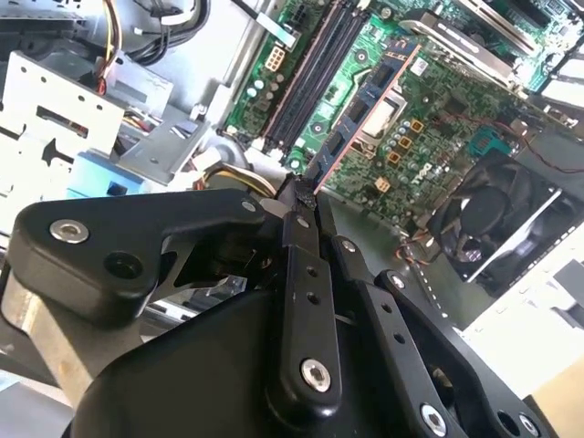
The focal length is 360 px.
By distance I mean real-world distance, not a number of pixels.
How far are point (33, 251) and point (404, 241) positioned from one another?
1.239 ft

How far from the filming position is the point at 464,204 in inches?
12.53

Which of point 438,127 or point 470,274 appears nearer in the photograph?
point 470,274

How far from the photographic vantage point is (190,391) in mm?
57

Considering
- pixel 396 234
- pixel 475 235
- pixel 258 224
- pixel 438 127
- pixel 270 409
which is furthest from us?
pixel 396 234

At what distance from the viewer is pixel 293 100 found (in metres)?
0.34

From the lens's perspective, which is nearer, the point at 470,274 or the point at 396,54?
the point at 396,54

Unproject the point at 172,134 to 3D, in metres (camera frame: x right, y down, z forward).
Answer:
(-0.099, -0.069, 0.298)

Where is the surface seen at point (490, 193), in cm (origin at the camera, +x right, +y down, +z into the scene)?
(16.4, -2.0, 29.5)

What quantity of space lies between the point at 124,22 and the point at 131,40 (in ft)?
0.05

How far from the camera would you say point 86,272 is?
2.50 inches

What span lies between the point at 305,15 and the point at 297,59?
0.117 feet

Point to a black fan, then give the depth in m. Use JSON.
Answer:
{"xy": [497, 220], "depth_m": 0.276}

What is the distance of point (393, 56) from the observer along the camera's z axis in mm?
156

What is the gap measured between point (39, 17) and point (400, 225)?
375 mm

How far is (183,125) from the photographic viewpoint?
0.33 metres

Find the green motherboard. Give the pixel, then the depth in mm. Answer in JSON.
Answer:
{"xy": [438, 109], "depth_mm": 350}

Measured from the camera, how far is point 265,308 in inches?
3.27

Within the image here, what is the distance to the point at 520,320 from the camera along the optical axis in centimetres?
50.1
